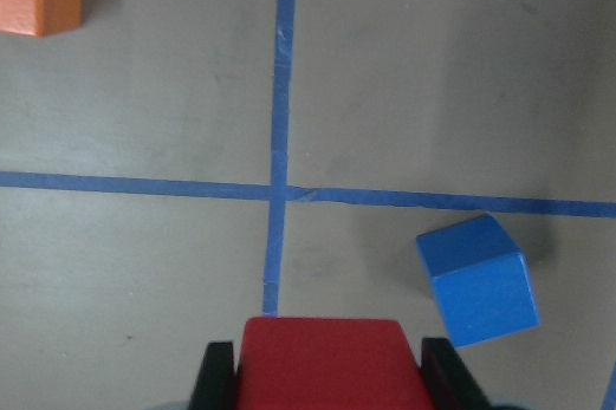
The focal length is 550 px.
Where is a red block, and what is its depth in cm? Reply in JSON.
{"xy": [332, 386], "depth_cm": 13.6}
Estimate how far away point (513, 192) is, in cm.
32.9
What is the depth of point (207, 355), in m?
0.146
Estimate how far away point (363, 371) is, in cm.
14.4
